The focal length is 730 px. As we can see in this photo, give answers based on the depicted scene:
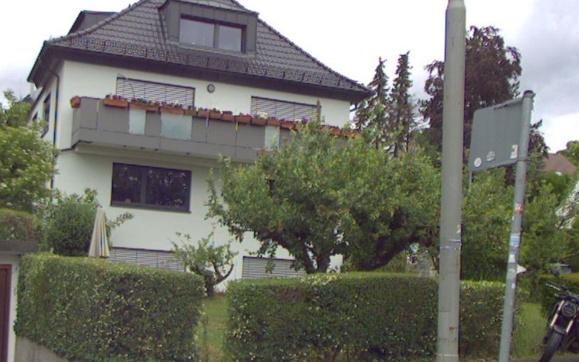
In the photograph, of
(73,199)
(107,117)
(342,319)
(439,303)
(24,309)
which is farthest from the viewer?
(107,117)

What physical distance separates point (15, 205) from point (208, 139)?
11.4m

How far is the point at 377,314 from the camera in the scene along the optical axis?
10080 millimetres

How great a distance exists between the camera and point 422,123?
6645 cm

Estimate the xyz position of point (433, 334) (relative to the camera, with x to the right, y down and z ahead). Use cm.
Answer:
(179, 187, 954)

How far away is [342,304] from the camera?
32.7 ft

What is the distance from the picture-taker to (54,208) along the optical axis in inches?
794

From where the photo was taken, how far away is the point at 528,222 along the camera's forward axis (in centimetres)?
1547

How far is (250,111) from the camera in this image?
80.9ft

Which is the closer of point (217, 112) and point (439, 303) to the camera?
point (439, 303)

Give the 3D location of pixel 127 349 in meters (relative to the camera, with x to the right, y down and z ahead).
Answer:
(-1.90, 1.90, 8.30)

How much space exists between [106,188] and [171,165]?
8.16 feet

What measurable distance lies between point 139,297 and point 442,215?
3.95 metres

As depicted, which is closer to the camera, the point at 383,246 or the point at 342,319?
the point at 342,319

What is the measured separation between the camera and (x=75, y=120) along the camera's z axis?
2204cm

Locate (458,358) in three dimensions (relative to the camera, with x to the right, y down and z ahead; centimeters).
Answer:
(237, 245, 1079)

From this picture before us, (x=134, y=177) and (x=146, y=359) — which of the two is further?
(x=134, y=177)

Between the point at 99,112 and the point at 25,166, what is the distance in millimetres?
6578

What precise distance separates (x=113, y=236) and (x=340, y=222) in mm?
13100

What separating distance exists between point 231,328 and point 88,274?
1930 mm

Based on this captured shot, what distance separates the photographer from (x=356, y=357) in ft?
33.2

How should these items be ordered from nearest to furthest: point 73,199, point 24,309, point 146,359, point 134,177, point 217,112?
point 146,359 < point 24,309 < point 73,199 < point 217,112 < point 134,177

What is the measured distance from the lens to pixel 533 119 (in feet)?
240
